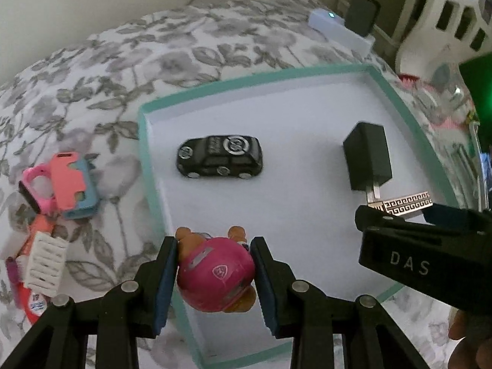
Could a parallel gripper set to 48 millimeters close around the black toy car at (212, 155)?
yes
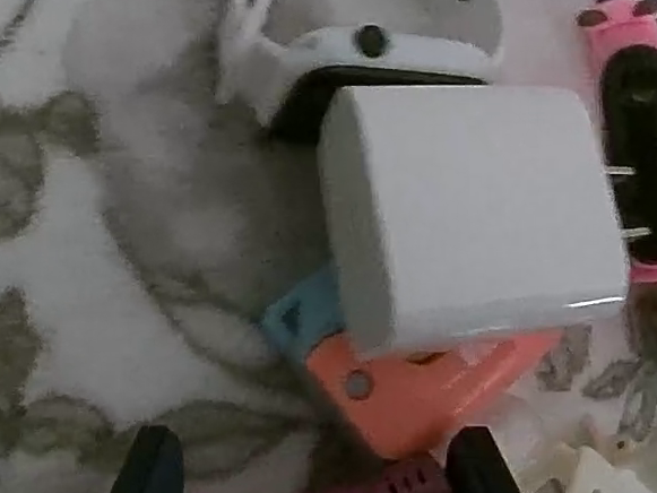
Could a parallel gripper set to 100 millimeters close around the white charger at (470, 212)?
yes
